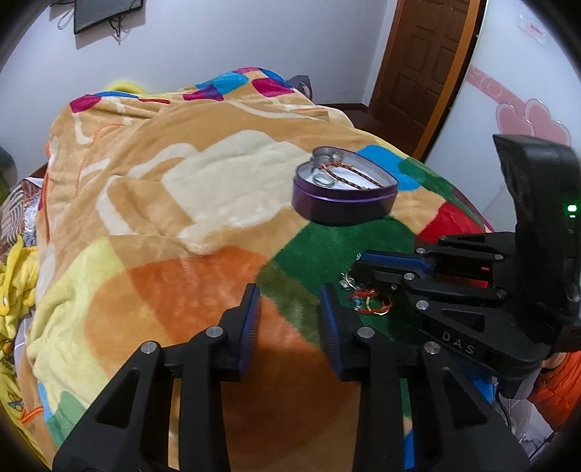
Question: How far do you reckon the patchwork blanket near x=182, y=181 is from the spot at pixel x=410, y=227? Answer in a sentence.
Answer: The direct distance between the patchwork blanket near x=182, y=181 and the spot at pixel x=410, y=227 works out to 241 mm.

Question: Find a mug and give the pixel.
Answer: I don't see a mug.

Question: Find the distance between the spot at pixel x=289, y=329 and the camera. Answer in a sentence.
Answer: Along the camera's viewing axis, the spot at pixel x=289, y=329 is 121 mm out.

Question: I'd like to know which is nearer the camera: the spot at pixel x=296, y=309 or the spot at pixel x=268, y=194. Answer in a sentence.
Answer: Depth-wise, of the spot at pixel x=296, y=309 and the spot at pixel x=268, y=194, the nearer is the spot at pixel x=296, y=309.

